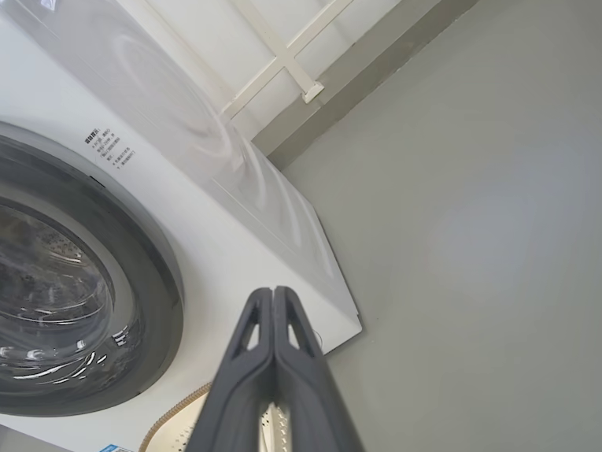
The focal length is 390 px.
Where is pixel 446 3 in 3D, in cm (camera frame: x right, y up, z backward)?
(38.4, 58.9, -106.5)

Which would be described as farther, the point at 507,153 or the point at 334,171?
the point at 334,171

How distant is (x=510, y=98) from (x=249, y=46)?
674 mm

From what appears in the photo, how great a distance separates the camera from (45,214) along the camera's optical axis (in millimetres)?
381

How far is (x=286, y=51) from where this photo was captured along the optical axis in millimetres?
1074

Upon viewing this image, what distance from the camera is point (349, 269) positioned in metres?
0.73

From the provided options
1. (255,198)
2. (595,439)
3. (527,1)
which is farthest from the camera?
(527,1)

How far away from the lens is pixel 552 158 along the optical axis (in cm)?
59.9

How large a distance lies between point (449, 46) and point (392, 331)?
0.80 meters

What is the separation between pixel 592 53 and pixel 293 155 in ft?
2.39

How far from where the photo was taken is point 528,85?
737mm

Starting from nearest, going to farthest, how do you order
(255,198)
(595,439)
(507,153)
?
(595,439), (255,198), (507,153)

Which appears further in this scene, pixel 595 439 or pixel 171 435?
pixel 171 435

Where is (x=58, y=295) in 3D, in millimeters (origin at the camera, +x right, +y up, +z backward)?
(-334, -97, -497)

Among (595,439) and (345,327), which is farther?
(345,327)

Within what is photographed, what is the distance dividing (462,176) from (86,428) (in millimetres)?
785

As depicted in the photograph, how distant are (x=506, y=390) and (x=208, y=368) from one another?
0.40m

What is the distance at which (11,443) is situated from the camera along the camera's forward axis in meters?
1.27

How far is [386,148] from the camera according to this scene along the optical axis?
91.5 cm

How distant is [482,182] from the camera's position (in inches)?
25.99

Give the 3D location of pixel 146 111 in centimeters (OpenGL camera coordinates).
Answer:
(-17.5, 13.0, -42.5)

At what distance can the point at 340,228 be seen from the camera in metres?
0.84

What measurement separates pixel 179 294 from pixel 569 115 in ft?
2.09
